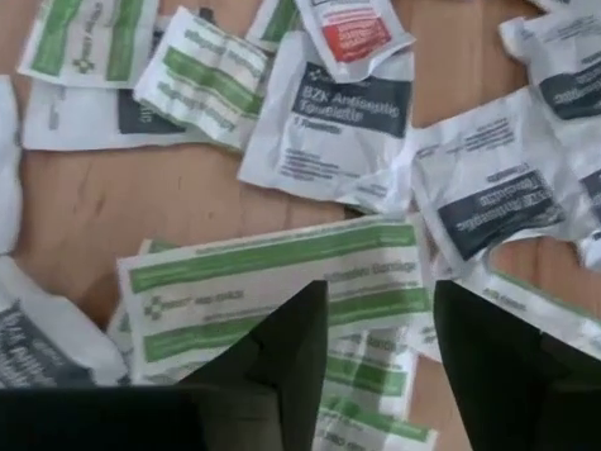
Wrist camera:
does point <548, 351> sit closer to the lens than the long green-and-white strip near <273, 288> does
Return a boolean. -> True
Quick check: how far is point <319, 162> from the long green-and-white strip near <273, 288>? Use mm. Number only. -> 40
Please report the distance between the lens and point <56, 84>. Use mm. Number only. -> 133
Distance from camera to point <204, 113>: does it exceed 170 millimeters? Return a boolean. -> False
Checking: how far is point <319, 162> from my camera right now? Use mm. Number only. -> 126
Point <119, 307> and point <548, 351>: distance? Use mm. Number only. -> 108
Find the depth of point <181, 110>. Use mm. Number only. -> 129
Determine the distance from point <181, 110> to point <204, 113>. Use mm. Number only. -> 7
